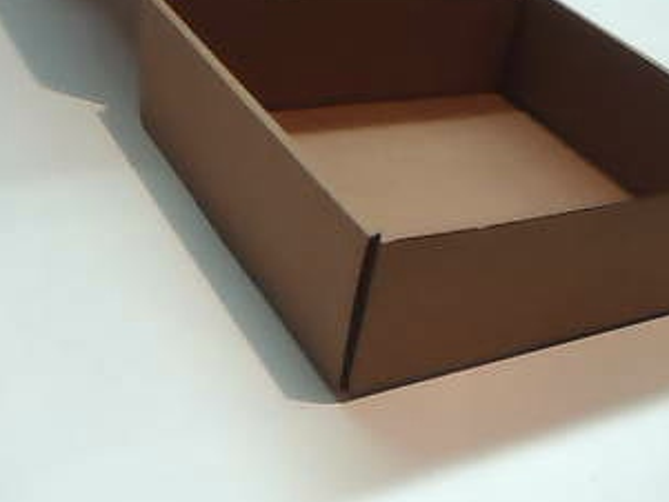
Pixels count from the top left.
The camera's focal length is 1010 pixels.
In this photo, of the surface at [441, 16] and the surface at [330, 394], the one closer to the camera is the surface at [330, 394].
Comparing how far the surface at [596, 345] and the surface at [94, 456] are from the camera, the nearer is the surface at [94, 456].
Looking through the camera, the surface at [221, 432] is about 31.1 cm away.
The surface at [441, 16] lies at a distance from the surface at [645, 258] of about 18.8 cm.
